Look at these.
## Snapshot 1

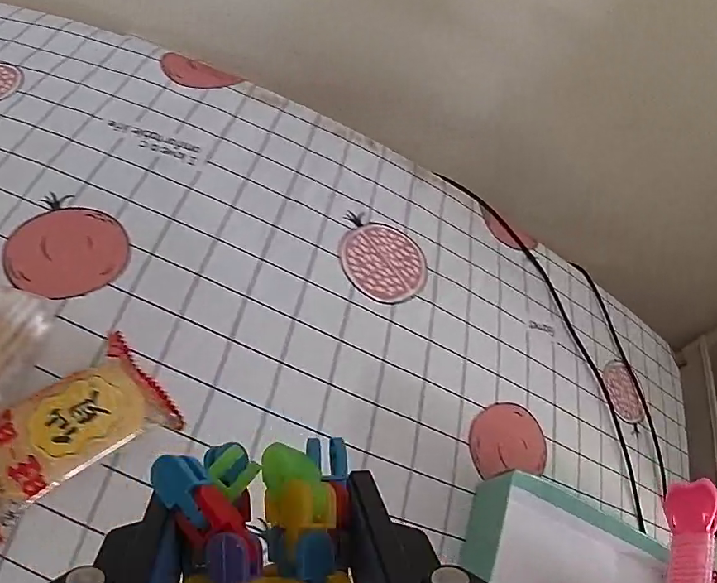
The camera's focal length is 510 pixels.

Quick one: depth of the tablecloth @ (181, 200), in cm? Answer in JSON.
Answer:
{"answer_cm": 28.9}
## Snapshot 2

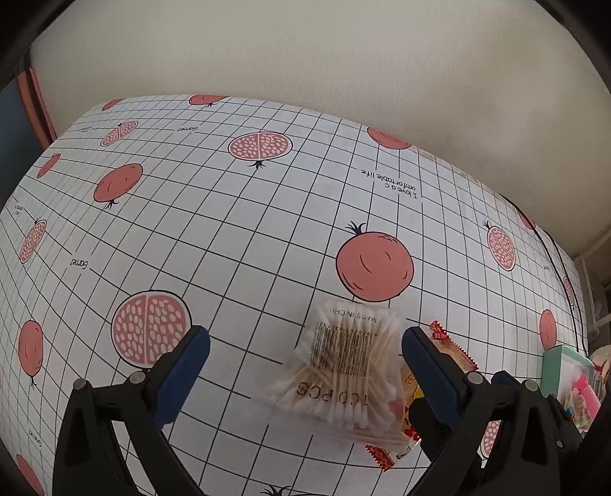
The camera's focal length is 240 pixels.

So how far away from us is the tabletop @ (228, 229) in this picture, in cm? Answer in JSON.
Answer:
{"answer_cm": 18.1}
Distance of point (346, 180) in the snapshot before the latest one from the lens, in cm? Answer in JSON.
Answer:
{"answer_cm": 36.7}
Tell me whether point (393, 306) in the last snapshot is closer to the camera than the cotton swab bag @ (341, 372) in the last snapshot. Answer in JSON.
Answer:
{"answer": false}
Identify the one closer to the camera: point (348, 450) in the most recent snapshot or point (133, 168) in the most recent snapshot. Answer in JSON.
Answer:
{"answer": "point (348, 450) in the most recent snapshot"}
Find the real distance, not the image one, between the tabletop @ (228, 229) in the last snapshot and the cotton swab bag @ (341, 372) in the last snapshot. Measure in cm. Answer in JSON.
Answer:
{"answer_cm": 13.5}
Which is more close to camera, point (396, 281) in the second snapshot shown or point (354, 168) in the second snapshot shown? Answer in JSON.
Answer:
{"answer": "point (396, 281) in the second snapshot shown"}
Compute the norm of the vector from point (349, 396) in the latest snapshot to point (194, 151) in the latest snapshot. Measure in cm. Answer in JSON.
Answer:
{"answer_cm": 26.9}
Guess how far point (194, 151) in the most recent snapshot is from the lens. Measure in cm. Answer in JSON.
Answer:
{"answer_cm": 22.1}
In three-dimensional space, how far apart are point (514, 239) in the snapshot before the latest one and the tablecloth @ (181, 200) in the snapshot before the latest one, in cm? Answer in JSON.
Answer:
{"answer_cm": 27.9}
